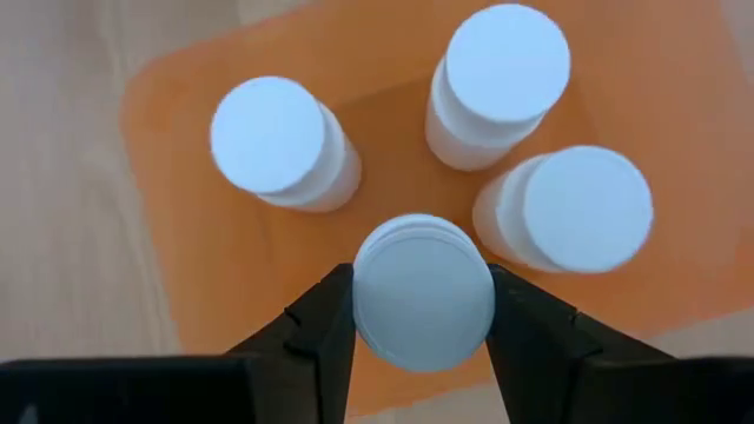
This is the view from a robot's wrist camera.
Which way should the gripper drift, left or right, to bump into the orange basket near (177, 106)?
left
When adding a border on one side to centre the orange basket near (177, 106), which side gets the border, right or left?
left
